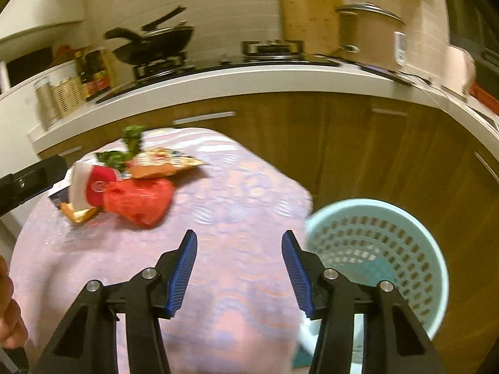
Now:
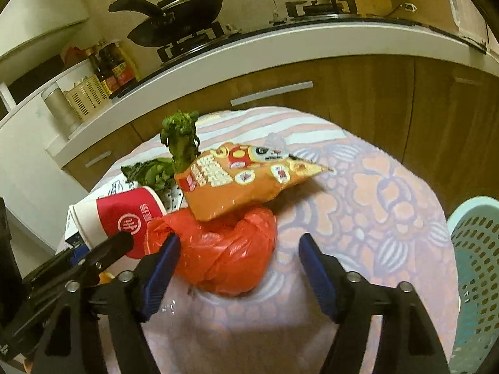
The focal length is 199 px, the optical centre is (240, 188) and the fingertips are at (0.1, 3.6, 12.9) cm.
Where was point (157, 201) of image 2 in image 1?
[115, 173]
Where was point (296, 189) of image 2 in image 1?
[191, 175]
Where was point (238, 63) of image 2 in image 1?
[182, 94]
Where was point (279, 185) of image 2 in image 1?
[175, 168]
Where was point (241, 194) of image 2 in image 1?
[154, 169]
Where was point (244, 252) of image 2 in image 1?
[155, 197]
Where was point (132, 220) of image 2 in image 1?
[101, 184]
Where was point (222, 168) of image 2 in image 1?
[150, 158]
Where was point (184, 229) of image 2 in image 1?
[127, 188]
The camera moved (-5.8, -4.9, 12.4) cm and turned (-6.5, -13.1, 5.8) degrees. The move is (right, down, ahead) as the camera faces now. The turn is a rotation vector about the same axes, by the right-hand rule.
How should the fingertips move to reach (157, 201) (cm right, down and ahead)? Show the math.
In image 1: (115, 173)
Lens distortion: too large to triangulate
Estimated depth ≈ 15.4 cm
Right of the camera ≈ -6.9 cm
Down from the camera ≈ 1.1 cm
Offset = (right, down, depth) − fingertips = (-6.9, 1.1, 15.4) − (0.1, 3.6, 12.9) = (-7.0, -2.5, 2.5) cm
Would the fingertips close on that exact spot? no
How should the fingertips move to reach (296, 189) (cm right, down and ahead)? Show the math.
In image 1: (191, 175)
Lens distortion: small
With the camera's turn undone = (191, 175) rotated by (6.5, 13.1, -5.8) degrees = (235, 155)
Parallax in x = 235 − 296 = -61 px
Pixels from centre = 235 − 240 = -5 px
Depth = (focal length × move right − pixels from centre × move ahead) ÷ parallax = (199 × (-5.8) − (-5) × 12.4) ÷ (-61) = (-1154.2 − (-62)) ÷ (-61) = -1092.2 ÷ (-61) = 17.9 cm
Right of the camera = (x − centre x) × depth ÷ focal length = (296 − 240) × 17.9 ÷ 199 = 5.0 cm
Down from the camera = (y − centre y) × depth ÷ focal length = (189 − 188) × 17.9 ÷ 199 = 0.1 cm
Offset = (right, down, depth) − fingertips = (5.0, 0.1, 17.9) − (0.1, 3.6, 12.9) = (4.9, -3.5, 5.0) cm
Would the fingertips close on that exact spot? no
